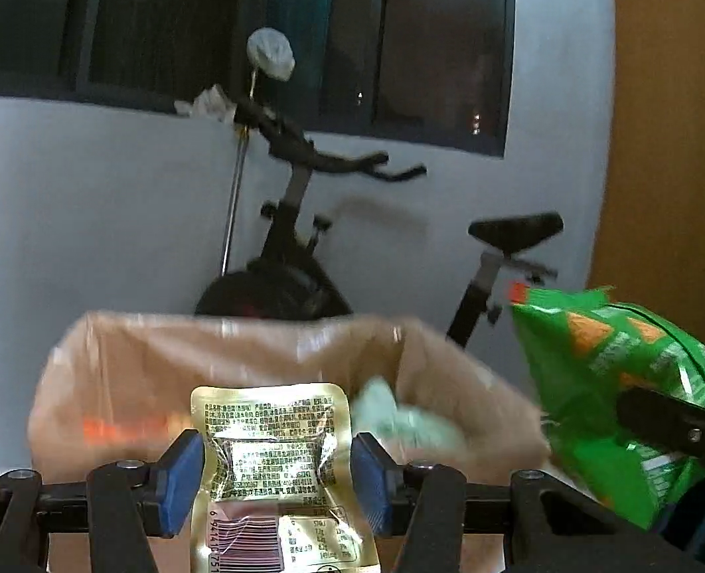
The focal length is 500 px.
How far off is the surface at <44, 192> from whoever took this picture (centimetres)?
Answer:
That's 101.4 cm.
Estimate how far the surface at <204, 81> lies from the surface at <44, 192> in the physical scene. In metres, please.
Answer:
About 0.846 m, straight-line.
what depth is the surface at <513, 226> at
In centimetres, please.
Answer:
Depth: 111.9 cm.
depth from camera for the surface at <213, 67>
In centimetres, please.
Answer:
It's roughly 167.5 cm from the lens.
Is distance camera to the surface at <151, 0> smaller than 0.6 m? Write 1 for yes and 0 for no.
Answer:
0
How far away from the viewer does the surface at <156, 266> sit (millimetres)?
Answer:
Close to 1432 mm.
